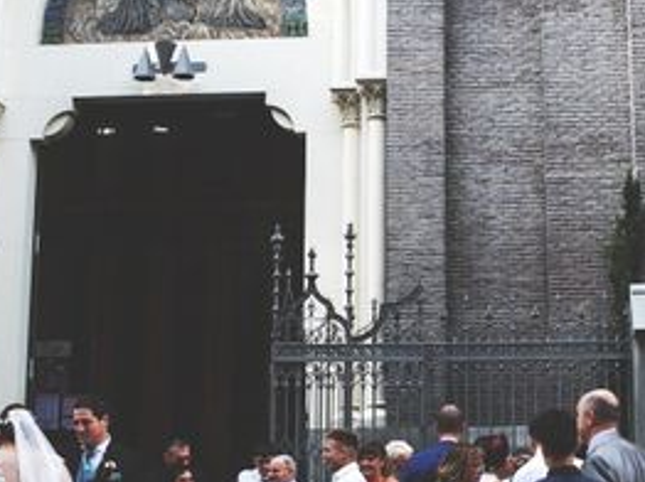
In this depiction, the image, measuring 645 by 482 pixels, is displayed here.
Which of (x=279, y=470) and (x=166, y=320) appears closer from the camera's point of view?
(x=279, y=470)

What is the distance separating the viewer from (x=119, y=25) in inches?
696

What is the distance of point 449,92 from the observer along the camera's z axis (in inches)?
644

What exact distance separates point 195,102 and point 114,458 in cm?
747

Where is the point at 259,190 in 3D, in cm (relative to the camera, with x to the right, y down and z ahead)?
(-87, -71, 2039)

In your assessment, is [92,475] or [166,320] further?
[166,320]

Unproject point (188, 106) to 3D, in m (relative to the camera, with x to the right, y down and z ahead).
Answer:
(-1.64, -1.66, 17.93)

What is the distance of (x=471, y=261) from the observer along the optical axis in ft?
52.2

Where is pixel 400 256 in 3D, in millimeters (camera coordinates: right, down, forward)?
(861, 177, 15841)

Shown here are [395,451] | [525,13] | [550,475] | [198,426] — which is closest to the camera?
[550,475]

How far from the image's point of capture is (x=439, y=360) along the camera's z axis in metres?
14.1

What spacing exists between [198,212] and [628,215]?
758cm

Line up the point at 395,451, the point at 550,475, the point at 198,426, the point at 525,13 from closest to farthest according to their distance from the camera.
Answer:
1. the point at 550,475
2. the point at 395,451
3. the point at 525,13
4. the point at 198,426

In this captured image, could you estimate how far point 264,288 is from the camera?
20.0 meters

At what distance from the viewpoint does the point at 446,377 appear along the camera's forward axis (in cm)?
1479

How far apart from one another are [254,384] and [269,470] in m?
8.98

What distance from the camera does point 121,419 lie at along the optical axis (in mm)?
19652

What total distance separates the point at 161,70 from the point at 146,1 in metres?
1.14

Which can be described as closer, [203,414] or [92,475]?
[92,475]

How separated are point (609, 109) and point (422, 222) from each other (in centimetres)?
245

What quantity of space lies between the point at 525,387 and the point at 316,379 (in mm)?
2196

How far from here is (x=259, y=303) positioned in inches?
790

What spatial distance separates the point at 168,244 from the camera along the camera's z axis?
20322 millimetres
